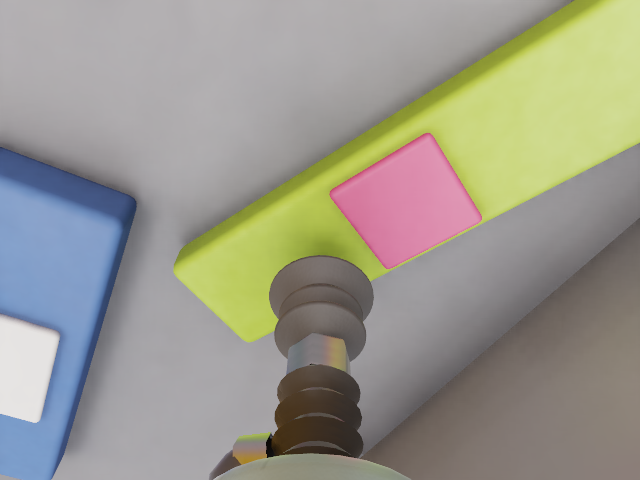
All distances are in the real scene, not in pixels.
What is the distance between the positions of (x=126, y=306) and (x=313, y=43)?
101 millimetres

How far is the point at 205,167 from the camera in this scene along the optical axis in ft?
0.454

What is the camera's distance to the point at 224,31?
11.9 centimetres

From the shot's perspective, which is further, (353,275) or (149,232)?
(149,232)

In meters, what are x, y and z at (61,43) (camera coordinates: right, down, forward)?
(-0.060, -0.046, 0.122)

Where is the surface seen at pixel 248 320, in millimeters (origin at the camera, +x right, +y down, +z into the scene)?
(-21, 23, 151)

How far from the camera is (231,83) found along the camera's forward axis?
0.413 feet

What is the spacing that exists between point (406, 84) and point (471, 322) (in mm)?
81

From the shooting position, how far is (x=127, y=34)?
0.394ft

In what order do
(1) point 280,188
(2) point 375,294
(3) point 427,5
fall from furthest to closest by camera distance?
(2) point 375,294, (1) point 280,188, (3) point 427,5

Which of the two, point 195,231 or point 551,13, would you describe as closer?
point 551,13

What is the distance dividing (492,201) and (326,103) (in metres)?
0.047

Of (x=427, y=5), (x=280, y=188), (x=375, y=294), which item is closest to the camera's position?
(x=427, y=5)

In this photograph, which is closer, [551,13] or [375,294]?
[551,13]

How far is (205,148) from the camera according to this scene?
0.445 feet

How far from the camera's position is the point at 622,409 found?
0.401 feet

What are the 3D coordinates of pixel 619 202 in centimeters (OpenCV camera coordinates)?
(8.2, -1.0, 14.2)

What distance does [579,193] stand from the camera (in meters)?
0.141

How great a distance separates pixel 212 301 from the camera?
0.484 feet

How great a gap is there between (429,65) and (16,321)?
0.429 feet

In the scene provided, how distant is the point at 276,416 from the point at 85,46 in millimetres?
95

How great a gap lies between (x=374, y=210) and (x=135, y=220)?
6.9cm

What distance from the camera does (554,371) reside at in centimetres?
14.5
